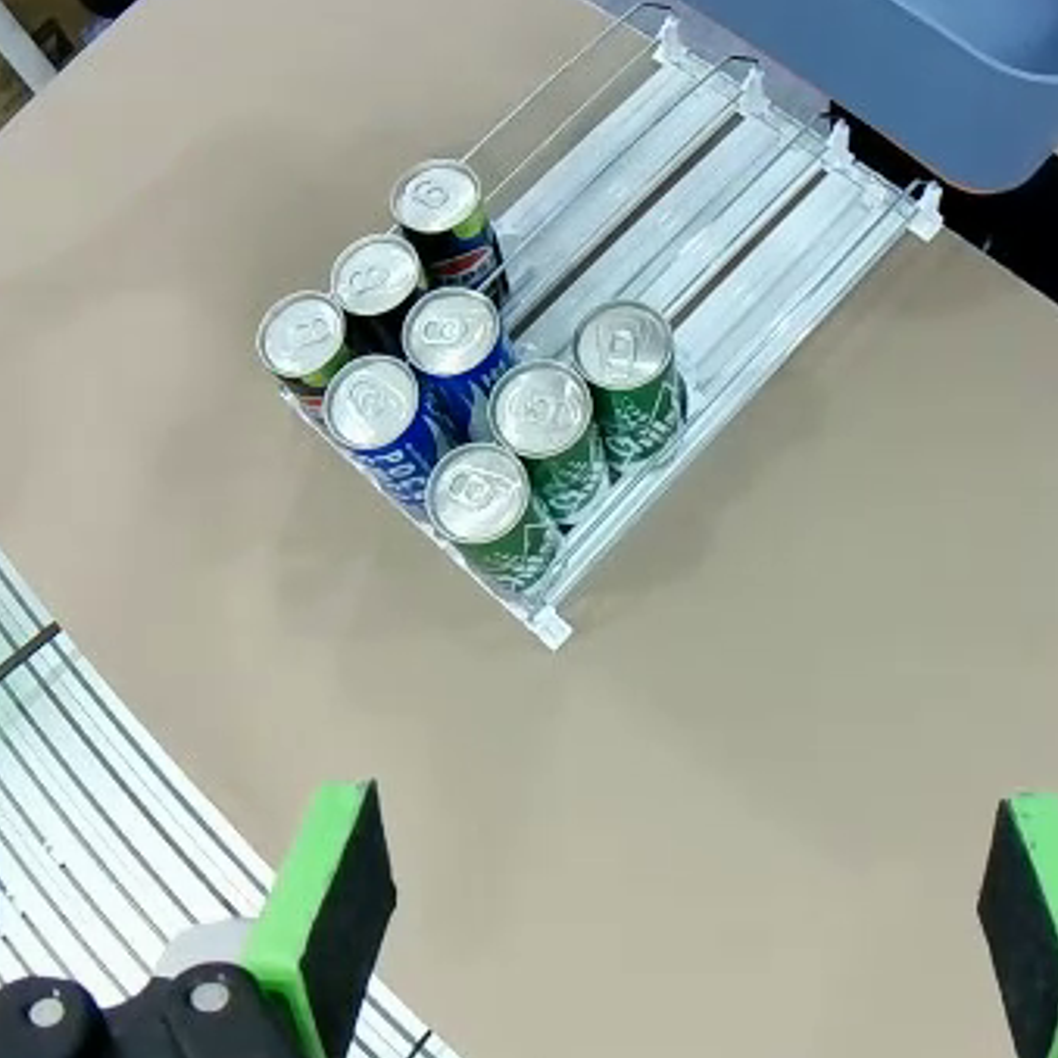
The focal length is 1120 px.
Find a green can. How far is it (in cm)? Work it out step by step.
Position in the image: (488, 513)
Opposite edges: (461, 550), (530, 482)
Span in pixels = sqrt((530 - 461)^2 + (550 - 482)^2) = 97 px
Real span: about 4.7 cm
Depth = focal length * real span / span in pixels = 1120 * 4.7 / 97 = 54.3 cm
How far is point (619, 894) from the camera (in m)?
0.61
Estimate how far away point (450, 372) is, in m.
0.56
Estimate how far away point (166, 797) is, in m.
0.77
